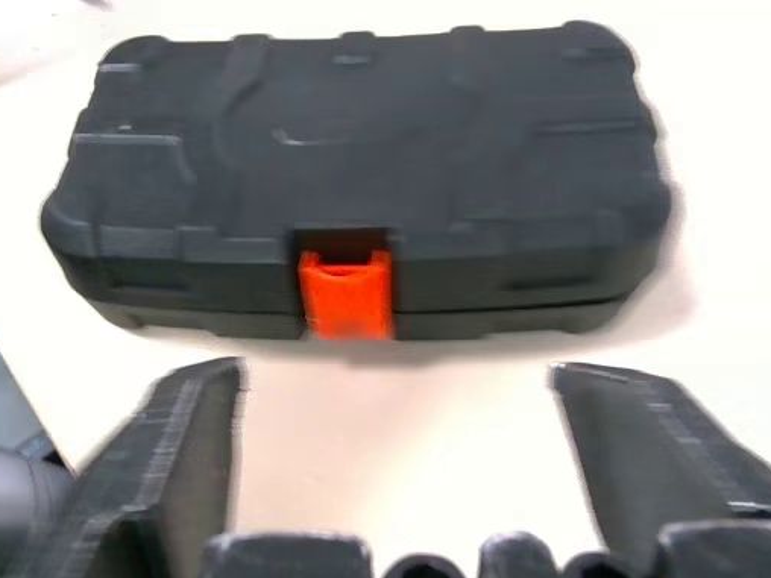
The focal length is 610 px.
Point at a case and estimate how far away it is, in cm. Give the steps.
Position in the image: (368, 152)
Endpoints: (48, 197), (662, 175)
Apparent span = sqrt((662 - 48)^2 + (197 - 175)^2) = 614 px
Real span ≈ 22.4 cm
Depth = focal length * real span / apparent span = 610 * 22.4 / 614 = 22.3 cm
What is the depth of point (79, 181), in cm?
22.6
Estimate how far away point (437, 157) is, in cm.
22.3
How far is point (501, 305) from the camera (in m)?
0.219
